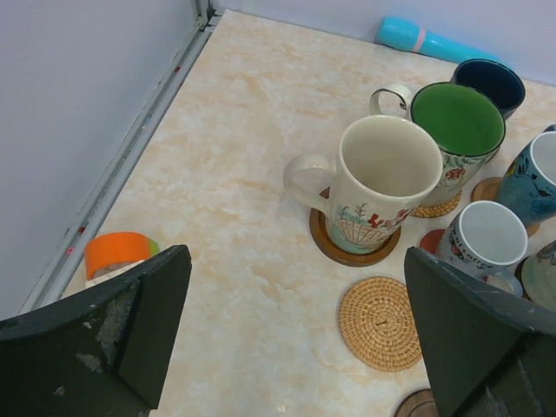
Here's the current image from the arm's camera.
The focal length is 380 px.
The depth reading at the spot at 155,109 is 56.8 cm.
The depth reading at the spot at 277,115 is 53.3 cm.
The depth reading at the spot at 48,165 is 42.1 cm.
